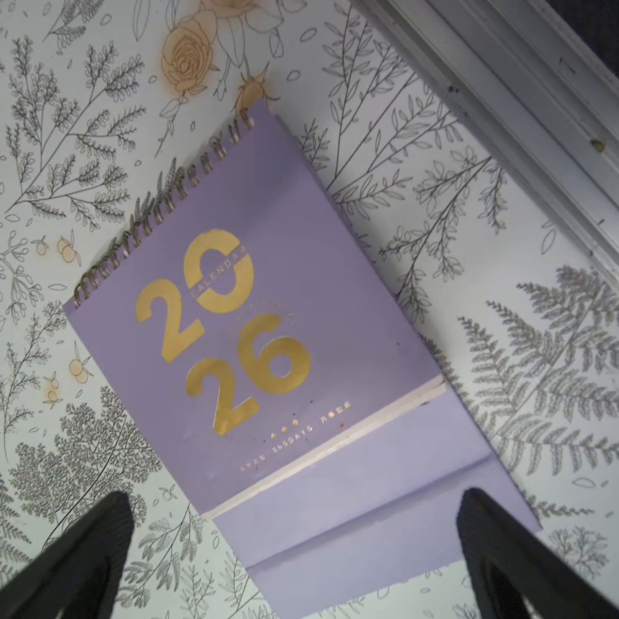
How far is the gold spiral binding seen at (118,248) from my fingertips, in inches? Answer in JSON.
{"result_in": 6}
